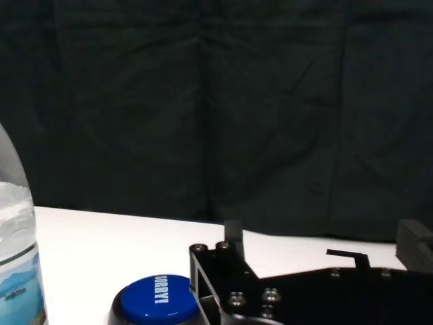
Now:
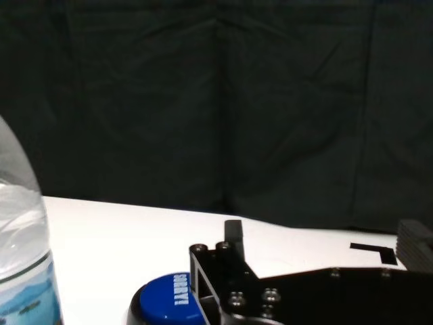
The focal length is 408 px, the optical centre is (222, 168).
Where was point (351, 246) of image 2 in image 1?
[327, 252]
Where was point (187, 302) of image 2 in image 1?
[167, 301]
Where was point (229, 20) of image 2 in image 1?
[211, 37]
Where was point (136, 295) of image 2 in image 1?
[118, 296]
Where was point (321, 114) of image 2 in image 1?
[298, 126]
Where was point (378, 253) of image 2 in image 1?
[353, 259]
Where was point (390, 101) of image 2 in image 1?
[361, 114]
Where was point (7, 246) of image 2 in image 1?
out of view
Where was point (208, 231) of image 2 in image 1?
[191, 238]
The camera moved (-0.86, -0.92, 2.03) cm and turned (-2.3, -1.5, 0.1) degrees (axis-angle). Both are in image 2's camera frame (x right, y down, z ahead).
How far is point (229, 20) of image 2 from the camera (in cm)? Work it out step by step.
In image 1: (211, 37)
Lens distortion: small
Without the rotation = (211, 37) rotated by (2.3, 1.5, -0.1) degrees = (221, 19)
Parallax in x = 221 - 229 = -8 px, too small to triangulate
Depth: about 47.6 cm
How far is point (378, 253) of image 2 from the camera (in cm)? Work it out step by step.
In image 1: (353, 259)
Lens distortion: small
Without the rotation = (353, 259) rotated by (2.3, 1.5, -0.1) degrees = (364, 242)
Parallax in x = 364 - 378 = -14 px
Pixels from centre = 364 - 222 = 142 px
Depth = (focal length * move right - pixels from centre * move ahead) / parallax = (408 * (-0.86) - 142 * 2.03) / (-14) = (-350.88 - 288.26) / (-14) = -639.14 / (-14) = 45.7 cm
